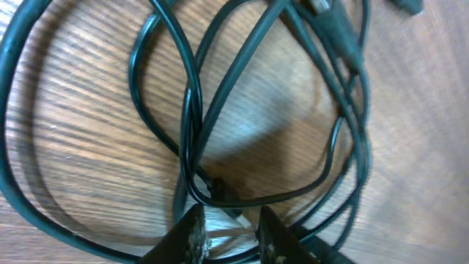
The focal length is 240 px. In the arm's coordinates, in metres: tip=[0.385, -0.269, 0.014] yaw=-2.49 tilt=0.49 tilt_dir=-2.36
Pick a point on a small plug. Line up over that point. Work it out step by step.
Small plug: pixel (223, 193)
Spot straight below the gripper: (212, 189)
Error right in the picture ~ 0.007 m
Error up in the picture ~ -0.006 m
Picture right, in the arm's axes = (cos(yaw), sin(yaw)) = (cos(-2.49), sin(-2.49)) = (-0.795, -0.606)
Picture up, in the arm's axes = (-sin(yaw), cos(yaw)) = (0.606, -0.795)
Move = error right * picture right + error up * picture up = 0.007 * (-0.795, -0.606) + (-0.006) * (0.606, -0.795) = (-0.009, 0.001) m
Target = tip + move = (0.385, -0.269) + (-0.009, 0.001) = (0.376, -0.268) m
Distance to move = sqrt((-0.009)**2 + 0.001**2) = 0.009 m
Lined up to begin with (within 0.02 m)? 0.009 < 0.02, so yes
